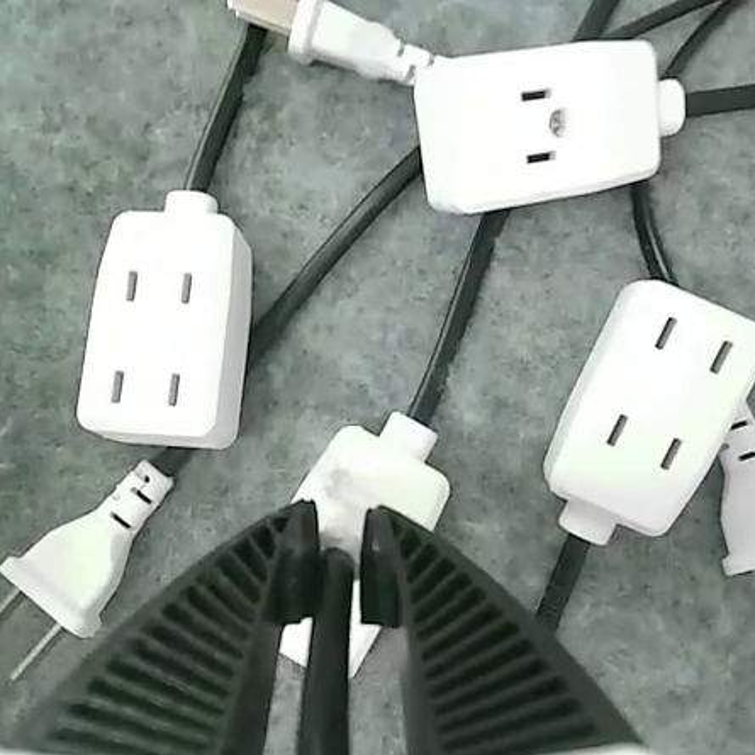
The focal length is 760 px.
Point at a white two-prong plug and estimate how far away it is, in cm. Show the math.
Position in the image: (68, 572)
Edge pixels: (51, 531), (104, 606)
Size in the image = √((104 − 51)² + (606 − 531)²) = 92 px
True size ≈ 2.0 cm
Depth = focal length × true size / size in the image = 760 × 2.0 / 92 = 16.5 cm
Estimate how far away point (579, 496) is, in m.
0.161
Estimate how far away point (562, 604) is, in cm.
17.3
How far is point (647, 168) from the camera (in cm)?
16.3
